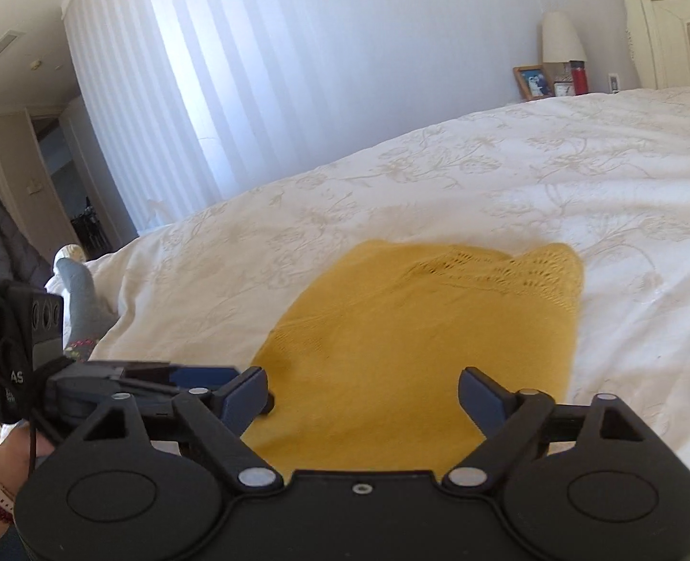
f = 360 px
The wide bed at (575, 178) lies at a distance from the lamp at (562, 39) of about 125.5 cm.
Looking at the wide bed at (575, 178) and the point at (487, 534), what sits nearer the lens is the point at (487, 534).
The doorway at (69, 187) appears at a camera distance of 320.2 cm.
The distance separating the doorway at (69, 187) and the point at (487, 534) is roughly 472.7 cm.
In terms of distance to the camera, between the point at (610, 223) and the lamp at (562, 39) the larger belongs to the lamp at (562, 39).
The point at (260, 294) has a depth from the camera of 39.5 cm.
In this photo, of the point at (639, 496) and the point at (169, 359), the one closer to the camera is the point at (639, 496).
